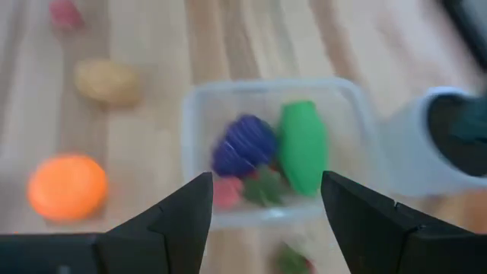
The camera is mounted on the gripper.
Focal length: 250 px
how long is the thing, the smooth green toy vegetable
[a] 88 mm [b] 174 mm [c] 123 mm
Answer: a
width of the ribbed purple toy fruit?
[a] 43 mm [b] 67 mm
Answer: a
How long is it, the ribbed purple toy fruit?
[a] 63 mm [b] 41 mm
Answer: a
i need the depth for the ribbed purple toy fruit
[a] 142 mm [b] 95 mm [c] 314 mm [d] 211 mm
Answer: d
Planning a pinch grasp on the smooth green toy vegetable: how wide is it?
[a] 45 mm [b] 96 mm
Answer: a
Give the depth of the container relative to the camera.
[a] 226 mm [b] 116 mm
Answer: a
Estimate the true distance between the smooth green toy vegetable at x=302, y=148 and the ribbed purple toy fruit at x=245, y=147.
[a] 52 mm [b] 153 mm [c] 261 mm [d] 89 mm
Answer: a
